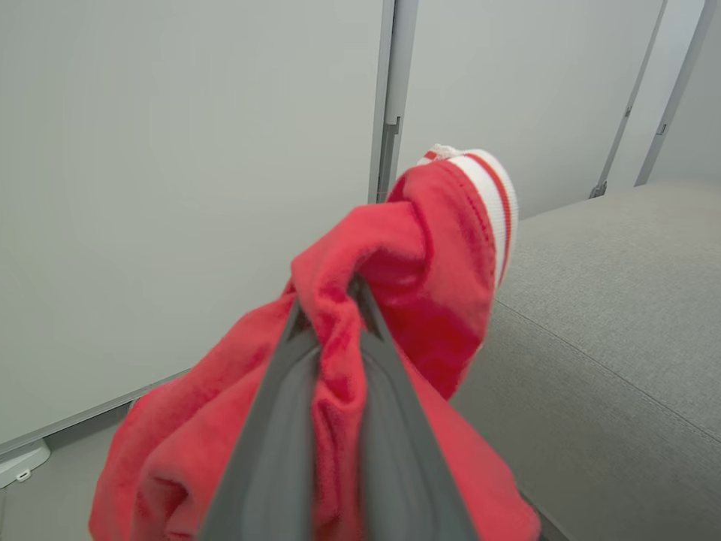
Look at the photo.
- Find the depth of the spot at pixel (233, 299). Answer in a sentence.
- The spot at pixel (233, 299) is at a depth of 0.679 metres.
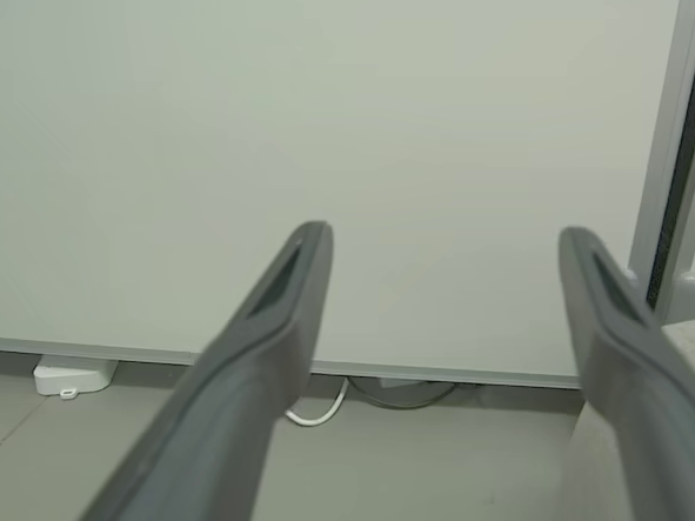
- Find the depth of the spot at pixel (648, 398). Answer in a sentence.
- The spot at pixel (648, 398) is at a depth of 0.068 metres.
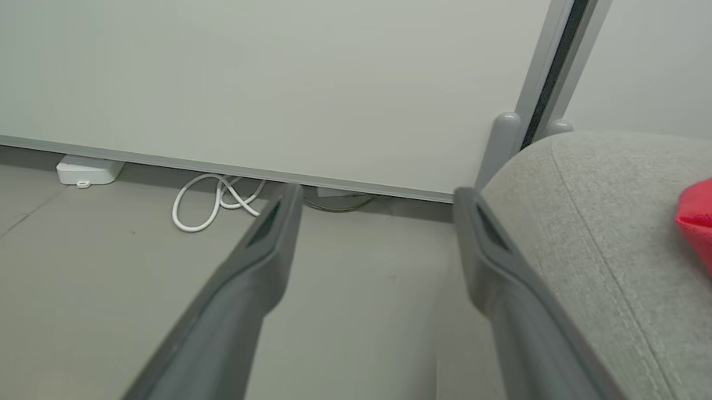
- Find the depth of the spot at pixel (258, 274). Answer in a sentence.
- The spot at pixel (258, 274) is at a depth of 0.080 metres.
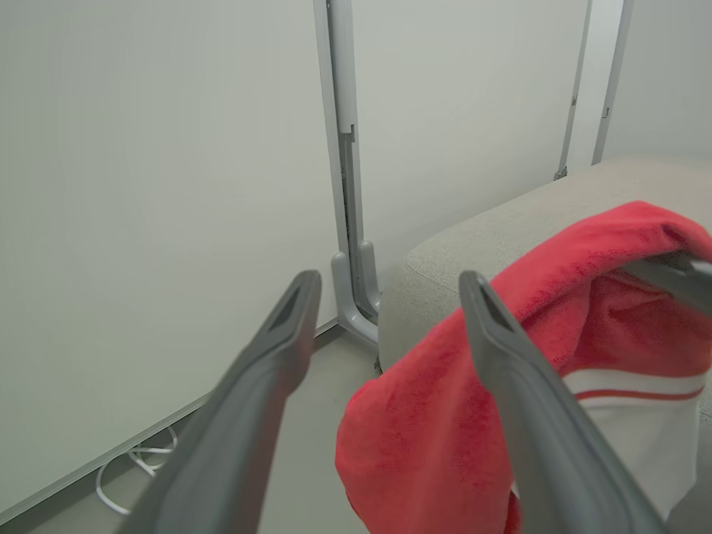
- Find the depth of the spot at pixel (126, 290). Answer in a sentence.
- The spot at pixel (126, 290) is at a depth of 0.561 metres.
